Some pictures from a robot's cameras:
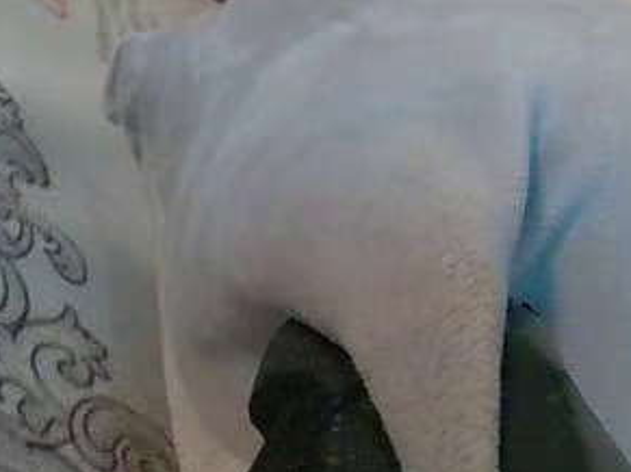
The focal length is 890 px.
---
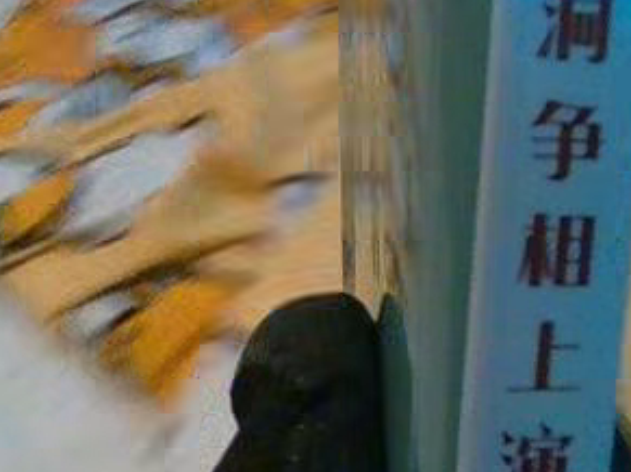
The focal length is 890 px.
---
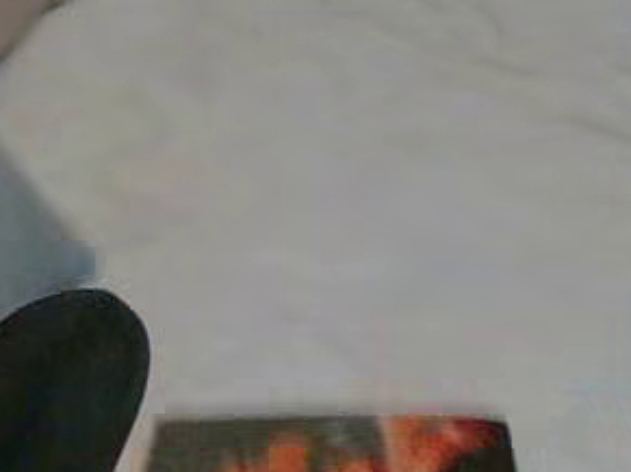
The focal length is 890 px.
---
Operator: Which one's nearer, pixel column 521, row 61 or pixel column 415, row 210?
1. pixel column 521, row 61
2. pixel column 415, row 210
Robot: 2
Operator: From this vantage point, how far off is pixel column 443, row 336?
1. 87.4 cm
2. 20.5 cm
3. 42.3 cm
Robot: 3
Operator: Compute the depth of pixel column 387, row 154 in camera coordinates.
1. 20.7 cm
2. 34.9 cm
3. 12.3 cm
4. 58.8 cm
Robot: 4
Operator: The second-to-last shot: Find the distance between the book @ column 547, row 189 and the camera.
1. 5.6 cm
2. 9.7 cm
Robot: 1
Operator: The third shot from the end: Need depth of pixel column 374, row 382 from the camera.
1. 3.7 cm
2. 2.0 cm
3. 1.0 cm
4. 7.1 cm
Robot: 4
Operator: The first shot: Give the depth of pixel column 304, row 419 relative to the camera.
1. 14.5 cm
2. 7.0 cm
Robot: 2
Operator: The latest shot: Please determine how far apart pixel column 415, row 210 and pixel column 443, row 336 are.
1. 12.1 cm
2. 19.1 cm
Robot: 1
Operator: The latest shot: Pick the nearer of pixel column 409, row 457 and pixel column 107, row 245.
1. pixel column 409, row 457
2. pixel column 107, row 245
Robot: 1
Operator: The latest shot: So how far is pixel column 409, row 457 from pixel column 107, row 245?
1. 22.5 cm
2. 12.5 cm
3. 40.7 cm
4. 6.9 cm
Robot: 1
